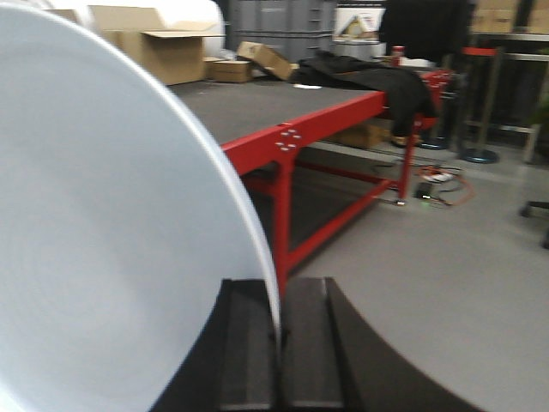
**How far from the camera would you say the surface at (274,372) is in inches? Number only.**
3.2

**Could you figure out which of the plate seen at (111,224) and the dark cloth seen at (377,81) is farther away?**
dark cloth

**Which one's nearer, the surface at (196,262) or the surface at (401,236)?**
surface at (196,262)

